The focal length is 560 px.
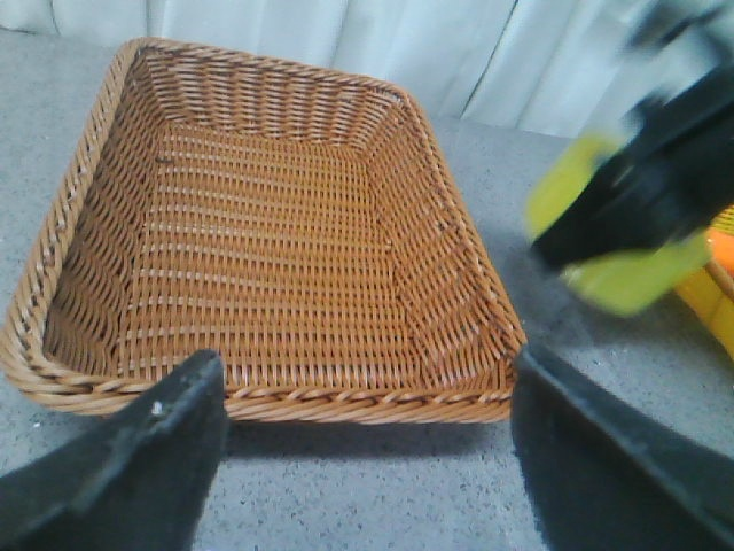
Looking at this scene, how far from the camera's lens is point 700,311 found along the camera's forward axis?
0.450 meters

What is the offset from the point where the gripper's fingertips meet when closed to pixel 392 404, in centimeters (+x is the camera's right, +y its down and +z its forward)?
(1.2, 3.4, 13.3)

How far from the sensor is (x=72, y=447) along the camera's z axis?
0.075 m

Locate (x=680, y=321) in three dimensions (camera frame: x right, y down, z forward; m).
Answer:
(0.261, 0.058, 0.475)

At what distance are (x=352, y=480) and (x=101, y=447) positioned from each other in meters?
0.234

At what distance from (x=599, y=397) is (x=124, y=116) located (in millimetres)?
369

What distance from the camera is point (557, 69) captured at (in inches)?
25.29

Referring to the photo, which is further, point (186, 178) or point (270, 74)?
point (270, 74)

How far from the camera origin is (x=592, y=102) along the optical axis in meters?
0.680

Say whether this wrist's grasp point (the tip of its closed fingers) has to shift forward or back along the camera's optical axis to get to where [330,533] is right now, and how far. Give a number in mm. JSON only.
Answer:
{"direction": "forward", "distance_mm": 150}

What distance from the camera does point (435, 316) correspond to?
353mm

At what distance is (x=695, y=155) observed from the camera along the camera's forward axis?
0.877 feet

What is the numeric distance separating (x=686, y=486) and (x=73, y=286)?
10.59 inches

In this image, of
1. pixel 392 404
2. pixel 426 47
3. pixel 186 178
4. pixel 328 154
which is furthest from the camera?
pixel 426 47

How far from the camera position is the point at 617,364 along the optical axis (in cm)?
41.5

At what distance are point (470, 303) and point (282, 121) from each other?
0.237 m

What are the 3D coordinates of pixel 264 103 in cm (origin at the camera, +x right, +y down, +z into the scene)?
(-8.4, -12.1, 46.1)

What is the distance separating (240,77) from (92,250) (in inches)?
8.24

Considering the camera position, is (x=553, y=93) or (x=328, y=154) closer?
(x=328, y=154)

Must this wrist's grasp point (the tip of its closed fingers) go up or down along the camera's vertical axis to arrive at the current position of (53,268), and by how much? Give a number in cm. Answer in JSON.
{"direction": "up", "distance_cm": 2.6}

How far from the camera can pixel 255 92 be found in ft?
1.494

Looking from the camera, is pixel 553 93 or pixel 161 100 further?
pixel 553 93

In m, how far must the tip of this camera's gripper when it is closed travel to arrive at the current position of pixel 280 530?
0.177

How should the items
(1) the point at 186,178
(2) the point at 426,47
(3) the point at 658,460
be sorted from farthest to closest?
(2) the point at 426,47, (1) the point at 186,178, (3) the point at 658,460

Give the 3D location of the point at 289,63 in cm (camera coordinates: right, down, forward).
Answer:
(-6.4, -15.4, 46.2)

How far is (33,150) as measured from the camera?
1.310ft

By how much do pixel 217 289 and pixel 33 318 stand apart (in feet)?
0.394
